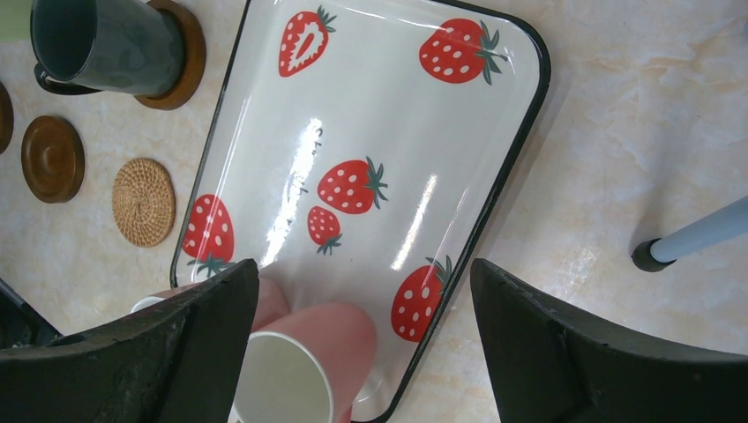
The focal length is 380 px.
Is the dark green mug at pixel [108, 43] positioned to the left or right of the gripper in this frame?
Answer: Should be left.
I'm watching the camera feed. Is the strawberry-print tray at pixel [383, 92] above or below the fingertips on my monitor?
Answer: In the image, the strawberry-print tray at pixel [383, 92] is above the fingertips.
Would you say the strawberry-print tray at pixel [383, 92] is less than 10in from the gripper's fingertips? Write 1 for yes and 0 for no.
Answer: 1
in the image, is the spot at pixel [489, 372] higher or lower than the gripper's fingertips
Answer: In the image, the spot at pixel [489, 372] appears lower than the gripper's fingertips.
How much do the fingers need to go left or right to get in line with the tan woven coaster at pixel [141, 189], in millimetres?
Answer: Roughly 254mm to the left for the tan woven coaster at pixel [141, 189].
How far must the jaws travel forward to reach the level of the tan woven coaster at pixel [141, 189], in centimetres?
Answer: Close to 21.2cm.
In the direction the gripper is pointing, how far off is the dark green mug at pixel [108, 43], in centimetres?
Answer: It's 22.4cm.
